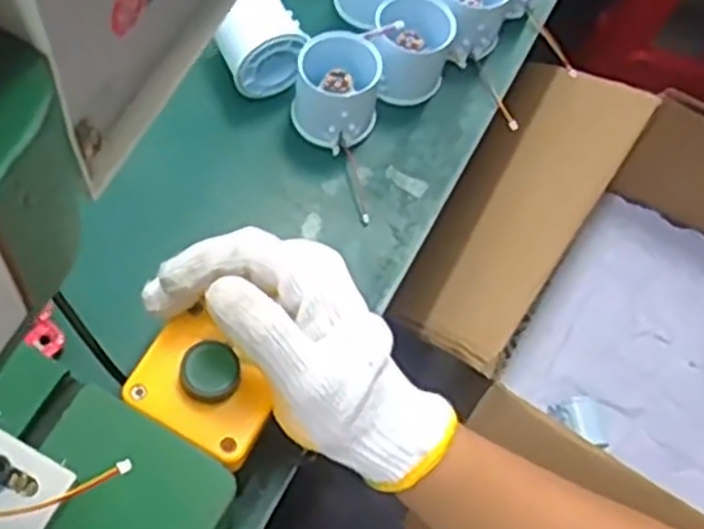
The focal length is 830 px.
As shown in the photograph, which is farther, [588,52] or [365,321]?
[588,52]

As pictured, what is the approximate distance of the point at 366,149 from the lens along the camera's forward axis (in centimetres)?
55.6

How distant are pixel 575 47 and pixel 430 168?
1.190 m

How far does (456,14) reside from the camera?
0.551 m

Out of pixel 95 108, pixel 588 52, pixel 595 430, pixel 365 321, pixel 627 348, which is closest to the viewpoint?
pixel 95 108

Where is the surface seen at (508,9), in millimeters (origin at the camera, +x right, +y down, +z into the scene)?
(110, -181, 606)

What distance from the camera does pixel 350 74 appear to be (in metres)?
0.536

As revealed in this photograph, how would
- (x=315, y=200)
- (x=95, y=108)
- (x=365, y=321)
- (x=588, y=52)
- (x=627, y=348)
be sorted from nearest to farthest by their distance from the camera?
(x=95, y=108), (x=365, y=321), (x=315, y=200), (x=627, y=348), (x=588, y=52)

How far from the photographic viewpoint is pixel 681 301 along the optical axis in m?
1.120

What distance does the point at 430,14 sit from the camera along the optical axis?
1.829 ft

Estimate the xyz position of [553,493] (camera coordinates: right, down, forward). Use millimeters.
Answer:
(100, 115, 437)

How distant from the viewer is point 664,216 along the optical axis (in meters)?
1.177

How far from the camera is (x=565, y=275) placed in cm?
109.9

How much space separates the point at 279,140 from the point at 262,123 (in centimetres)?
1.6

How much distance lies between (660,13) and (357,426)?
134.6 centimetres

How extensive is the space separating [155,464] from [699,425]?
0.822 m

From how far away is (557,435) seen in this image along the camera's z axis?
2.570 ft

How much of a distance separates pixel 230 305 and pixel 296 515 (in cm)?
29.5

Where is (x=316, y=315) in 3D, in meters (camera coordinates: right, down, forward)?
(-0.017, 0.024, 0.389)

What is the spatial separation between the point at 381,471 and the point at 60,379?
0.164 meters

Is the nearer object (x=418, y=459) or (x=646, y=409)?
(x=418, y=459)

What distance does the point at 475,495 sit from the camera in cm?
44.1

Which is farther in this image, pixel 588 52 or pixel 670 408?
pixel 588 52
